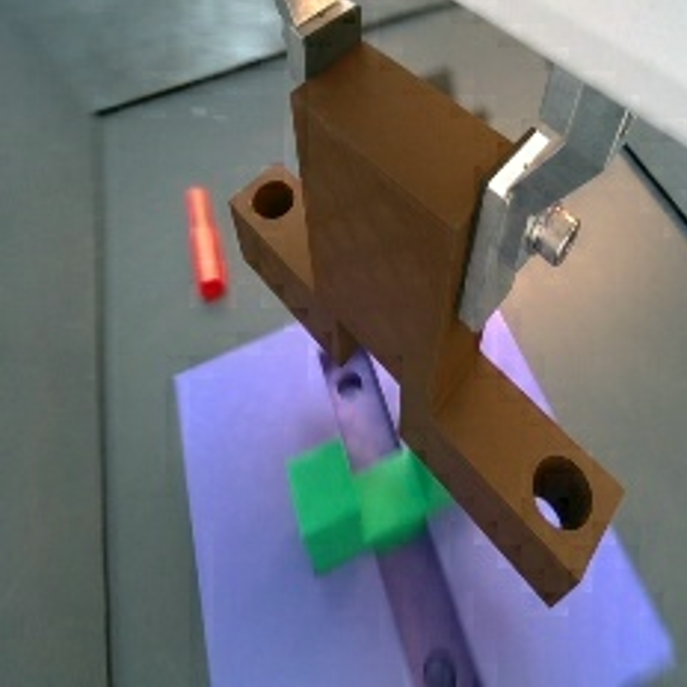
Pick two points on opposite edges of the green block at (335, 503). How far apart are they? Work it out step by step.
Actual size ≈ 2.8 cm
Endpoints: (298, 511), (356, 499)
Apparent size = √((356 - 298)² + (511 - 499)²) = 59 px
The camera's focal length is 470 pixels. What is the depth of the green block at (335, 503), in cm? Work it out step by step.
Distance from the camera = focal length × actual size / apparent size = 470 × 2.8 / 59 = 22.3 cm
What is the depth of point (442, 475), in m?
0.187
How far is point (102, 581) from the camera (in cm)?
30.8
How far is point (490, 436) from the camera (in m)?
0.171
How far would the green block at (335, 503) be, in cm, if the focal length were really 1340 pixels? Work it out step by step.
Distance from the camera = focal length × actual size / apparent size = 1340 × 2.8 / 59 = 63.6 cm
